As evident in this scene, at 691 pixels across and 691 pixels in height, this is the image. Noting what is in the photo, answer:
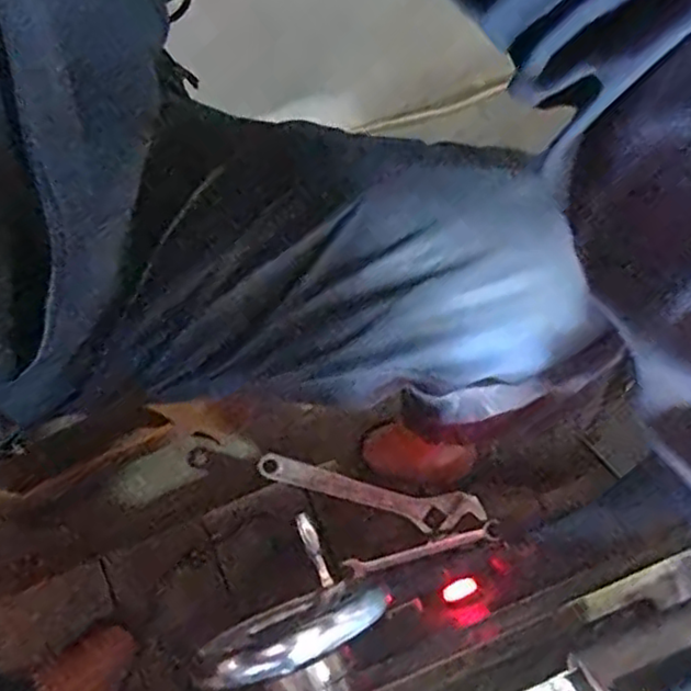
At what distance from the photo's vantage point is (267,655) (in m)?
0.435

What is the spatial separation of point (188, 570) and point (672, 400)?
80.9 centimetres

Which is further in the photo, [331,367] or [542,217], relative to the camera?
[331,367]

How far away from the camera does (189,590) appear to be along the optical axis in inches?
35.91

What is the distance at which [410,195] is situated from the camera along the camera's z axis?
0.442m

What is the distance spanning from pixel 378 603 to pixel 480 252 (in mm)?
226

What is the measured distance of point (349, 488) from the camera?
947 millimetres

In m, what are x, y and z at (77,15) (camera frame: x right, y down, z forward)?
(-0.088, -0.108, 0.239)

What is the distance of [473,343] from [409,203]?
9.6 cm

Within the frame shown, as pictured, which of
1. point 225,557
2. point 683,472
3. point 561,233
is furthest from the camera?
point 225,557

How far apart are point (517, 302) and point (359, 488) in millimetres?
560

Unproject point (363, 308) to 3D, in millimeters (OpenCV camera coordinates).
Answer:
(12, -24, 473)

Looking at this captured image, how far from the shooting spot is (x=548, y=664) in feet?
1.623

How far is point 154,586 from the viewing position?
908 mm

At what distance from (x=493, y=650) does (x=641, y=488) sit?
1.050ft

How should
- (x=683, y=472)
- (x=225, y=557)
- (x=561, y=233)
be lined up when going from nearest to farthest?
(x=683, y=472), (x=561, y=233), (x=225, y=557)

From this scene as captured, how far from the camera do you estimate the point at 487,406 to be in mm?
577

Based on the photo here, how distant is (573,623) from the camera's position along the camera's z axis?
0.509 m

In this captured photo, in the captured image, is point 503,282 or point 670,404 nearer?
point 670,404

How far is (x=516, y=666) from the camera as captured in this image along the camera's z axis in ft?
1.636

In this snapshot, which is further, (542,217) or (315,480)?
(315,480)

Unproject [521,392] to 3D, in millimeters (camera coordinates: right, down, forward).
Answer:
(133, 35, 551)

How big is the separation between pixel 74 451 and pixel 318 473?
0.992ft
